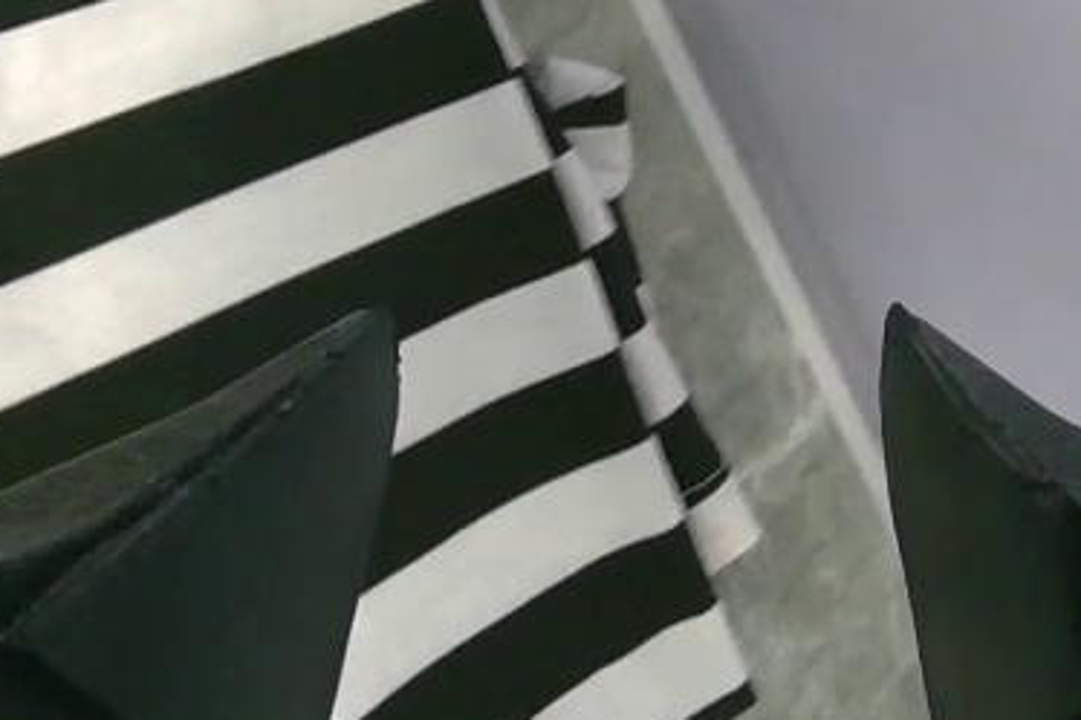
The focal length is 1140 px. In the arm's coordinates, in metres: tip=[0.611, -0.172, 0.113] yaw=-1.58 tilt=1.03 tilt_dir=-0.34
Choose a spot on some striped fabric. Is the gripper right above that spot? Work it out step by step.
Striped fabric: pixel (125, 82)
Spot straight below the gripper: (467, 321)
Error right in the picture ≈ -0.059 m
Error up in the picture ≈ 0.040 m
Picture right, in the arm's axes = (cos(yaw), sin(yaw)) = (cos(-1.58), sin(-1.58)) = (-0.009, -1.000)
Picture up, in the arm's axes = (-sin(yaw), cos(yaw)) = (1.000, -0.009)
Move = error right * picture right + error up * picture up = -0.059 * (-0.009, -1.000) + 0.040 * (1.000, -0.009) = (0.041, 0.059) m
Target = tip + move = (0.611, -0.172) + (0.041, 0.059) = (0.652, -0.113) m
Length of the move = sqrt(0.041^2 + 0.059^2) = 0.072 m
Lined up (within 0.02 m)? 0.072 >= 0.02, so no
